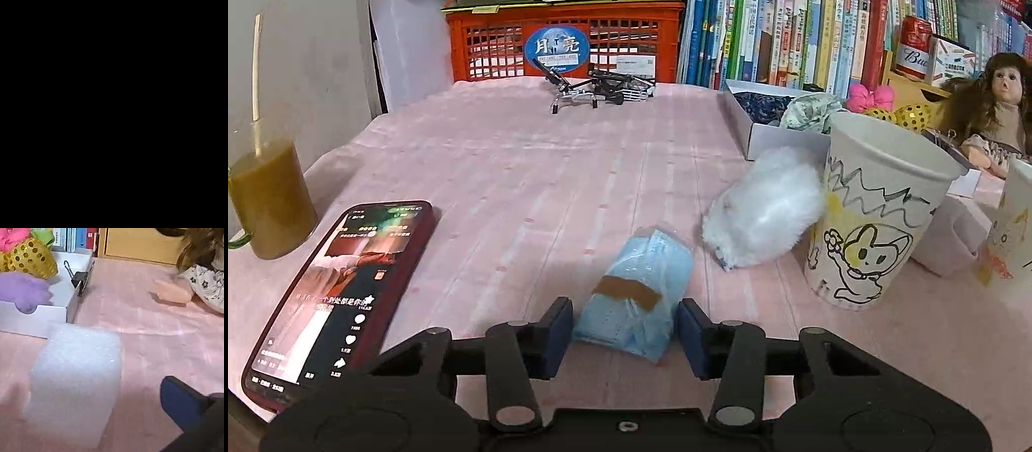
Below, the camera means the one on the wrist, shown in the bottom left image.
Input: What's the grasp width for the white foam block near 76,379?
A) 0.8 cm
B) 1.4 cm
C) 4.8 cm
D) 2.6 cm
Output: C)
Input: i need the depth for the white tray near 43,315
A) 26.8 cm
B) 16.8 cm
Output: A)
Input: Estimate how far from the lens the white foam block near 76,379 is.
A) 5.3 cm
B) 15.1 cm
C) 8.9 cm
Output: B)
